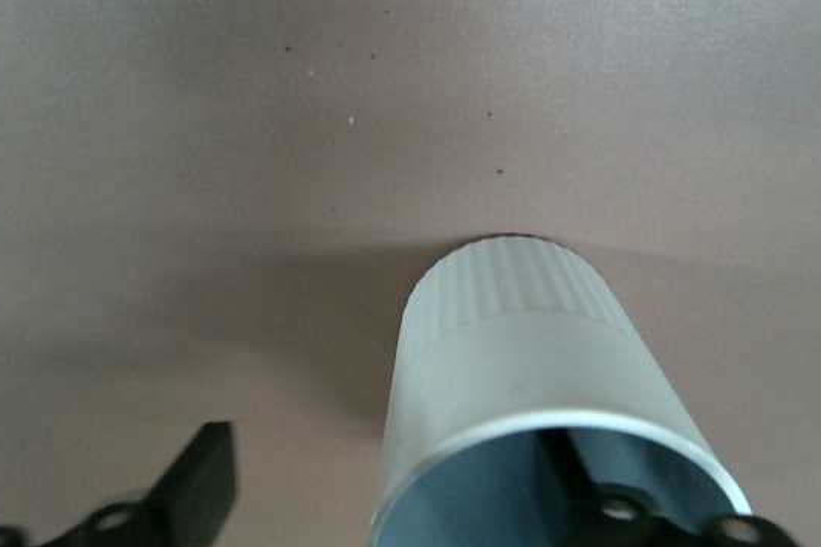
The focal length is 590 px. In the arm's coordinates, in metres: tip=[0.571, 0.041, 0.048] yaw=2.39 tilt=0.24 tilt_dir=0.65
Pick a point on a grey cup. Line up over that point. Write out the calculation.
Grey cup: pixel (528, 385)
Going straight down, the gripper lands at: (385, 436)
Offset right in the image: about 0.033 m
Offset up in the image: about 0.042 m
Image right, in the arm's axes = (cos(yaw), sin(yaw)) = (cos(2.39), sin(2.39)) = (-0.731, 0.683)
Image up, in the arm's axes = (-sin(yaw), cos(yaw)) = (-0.683, -0.731)
Move = offset right * image right + offset up * image up = 0.033 * (-0.731, 0.683) + 0.042 * (-0.683, -0.731) = (-0.053, -0.008) m
Target = tip + move = (0.571, 0.041) + (-0.053, -0.008) = (0.518, 0.033) m
Length of the move = sqrt((-0.053)^2 + (-0.008)^2) = 0.054 m
Already lined up (within 0.02 m)? 0.054 >= 0.02, so no
